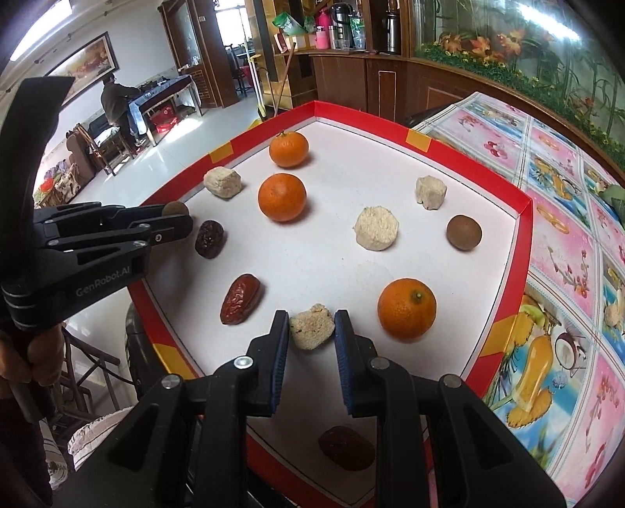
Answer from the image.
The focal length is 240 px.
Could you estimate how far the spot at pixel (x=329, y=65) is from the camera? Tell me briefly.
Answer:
113.1 centimetres.
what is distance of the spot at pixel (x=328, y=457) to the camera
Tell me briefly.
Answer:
8.3 centimetres or so.
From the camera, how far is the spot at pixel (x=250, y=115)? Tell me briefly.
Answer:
It's 241.1 centimetres away.
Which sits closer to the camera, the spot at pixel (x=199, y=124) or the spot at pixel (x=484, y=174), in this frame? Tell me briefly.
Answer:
The spot at pixel (x=484, y=174) is closer to the camera.
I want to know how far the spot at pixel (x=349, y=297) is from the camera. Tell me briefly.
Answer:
About 13.5 centimetres from the camera.
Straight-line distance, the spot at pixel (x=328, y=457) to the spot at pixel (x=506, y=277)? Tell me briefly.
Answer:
It's about 15.9 centimetres.
